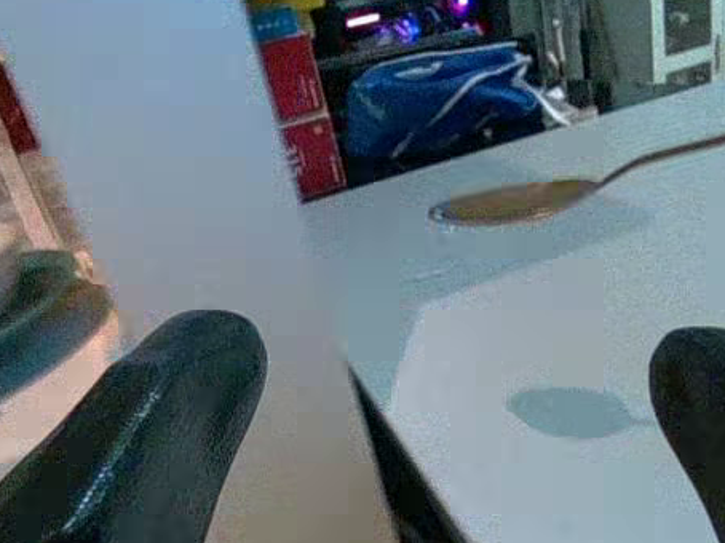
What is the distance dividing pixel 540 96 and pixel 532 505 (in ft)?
2.601

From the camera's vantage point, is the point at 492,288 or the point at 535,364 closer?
the point at 535,364

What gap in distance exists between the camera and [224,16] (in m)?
0.256

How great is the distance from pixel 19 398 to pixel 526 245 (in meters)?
0.385

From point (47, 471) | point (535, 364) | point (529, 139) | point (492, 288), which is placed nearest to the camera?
point (47, 471)

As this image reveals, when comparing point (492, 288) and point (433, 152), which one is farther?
point (433, 152)

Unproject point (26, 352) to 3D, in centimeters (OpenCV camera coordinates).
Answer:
(-18.3, 4.4, 36.5)

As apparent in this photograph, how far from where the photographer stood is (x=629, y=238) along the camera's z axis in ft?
1.675

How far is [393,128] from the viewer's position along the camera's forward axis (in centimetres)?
93.8

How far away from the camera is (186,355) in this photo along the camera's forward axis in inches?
3.23

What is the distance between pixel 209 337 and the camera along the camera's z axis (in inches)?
3.48

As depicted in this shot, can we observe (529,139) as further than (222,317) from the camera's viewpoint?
Yes

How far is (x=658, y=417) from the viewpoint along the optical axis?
10.0 centimetres

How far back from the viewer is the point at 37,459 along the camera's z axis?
0.067m

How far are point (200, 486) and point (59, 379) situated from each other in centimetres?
30.1

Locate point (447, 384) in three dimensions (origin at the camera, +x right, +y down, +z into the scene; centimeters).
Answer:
(5.1, 6.6, 37.7)

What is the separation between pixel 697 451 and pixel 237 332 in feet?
0.223

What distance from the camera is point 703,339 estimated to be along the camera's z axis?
0.091 m

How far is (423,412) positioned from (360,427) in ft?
0.124

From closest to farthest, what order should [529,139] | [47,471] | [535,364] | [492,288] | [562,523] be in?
[47,471] < [562,523] < [535,364] < [492,288] < [529,139]

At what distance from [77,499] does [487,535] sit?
0.768 feet

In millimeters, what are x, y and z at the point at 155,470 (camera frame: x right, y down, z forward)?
(-22, 21, 70)

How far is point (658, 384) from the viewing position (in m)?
0.099
